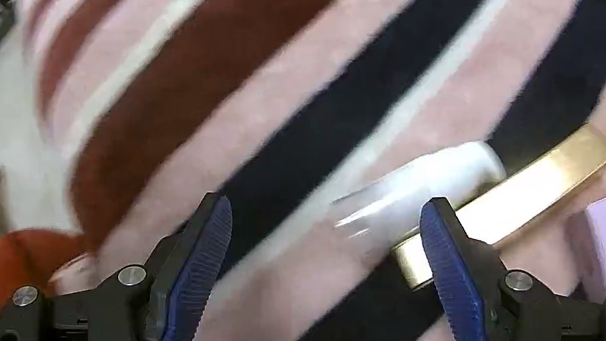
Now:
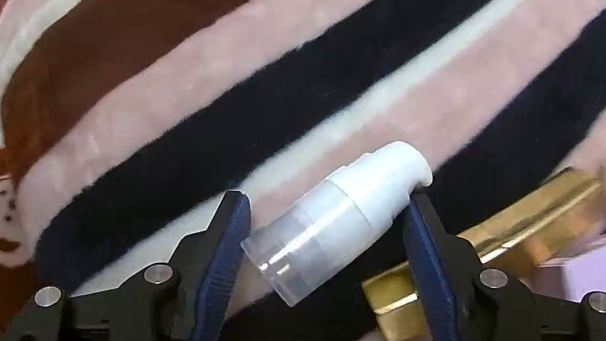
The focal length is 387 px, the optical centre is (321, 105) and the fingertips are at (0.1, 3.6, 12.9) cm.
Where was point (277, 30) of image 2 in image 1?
[300, 78]
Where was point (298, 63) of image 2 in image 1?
[323, 103]
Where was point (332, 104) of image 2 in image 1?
[359, 132]
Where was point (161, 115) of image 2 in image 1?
[216, 170]
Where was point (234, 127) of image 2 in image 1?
[280, 169]
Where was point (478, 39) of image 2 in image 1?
[478, 42]
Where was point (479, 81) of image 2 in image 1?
[485, 81]
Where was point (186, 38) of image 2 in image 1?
[221, 102]
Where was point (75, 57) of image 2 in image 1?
[128, 137]
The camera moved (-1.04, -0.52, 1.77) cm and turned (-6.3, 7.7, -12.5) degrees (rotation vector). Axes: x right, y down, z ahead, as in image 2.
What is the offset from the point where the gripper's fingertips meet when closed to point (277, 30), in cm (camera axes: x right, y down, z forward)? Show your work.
In image 1: (300, 78)
Lens distortion: small
Corrected for the turn = (300, 78) rotated by (6.3, -7.7, 12.5) degrees = (258, 24)
Disparity in x = 258 - 277 = -19 px
Pixels from centre = 258 - 321 = -63 px
Depth = (focal length · move right - pixels from centre · move ahead) / disparity = (387 · (-1.04) - (-63) · 1.77) / (-19) = (-402.48 - (-111.51)) / (-19) = -290.97 / (-19) = 15.3 cm
Right of the camera = (x - centre x) · depth / focal length = (277 - 321) · 15.3 / 387 = -1.7 cm
Down from the camera = (y - centre y) · depth / focal length = (30 - 105) · 15.3 / 387 = -3.0 cm
Offset = (right, down, depth) - fingertips = (-1.7, -3.0, 15.3) - (0.1, 3.6, 12.9) = (-1.8, -6.6, 2.4) cm
Between the fingers? no
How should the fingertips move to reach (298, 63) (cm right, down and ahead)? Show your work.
In image 1: (323, 103)
Lens distortion: small
Corrected for the turn = (323, 103) rotated by (6.3, -7.7, 12.5) degrees = (276, 55)
Disparity in x = 276 - 298 = -22 px
Pixels from centre = 276 - 321 = -45 px
Depth = (focal length · move right - pixels from centre · move ahead) / disparity = (387 · (-1.04) - (-45) · 1.77) / (-22) = (-402.48 - (-79.65)) / (-22) = -322.83 / (-22) = 14.7 cm
Right of the camera = (x - centre x) · depth / focal length = (298 - 321) · 14.7 / 387 = -0.9 cm
Down from the camera = (y - centre y) · depth / focal length = (63 - 105) · 14.7 / 387 = -1.6 cm
Offset = (right, down, depth) - fingertips = (-0.9, -1.6, 14.7) - (0.1, 3.6, 12.9) = (-1.0, -5.2, 1.8) cm
Between the fingers? no
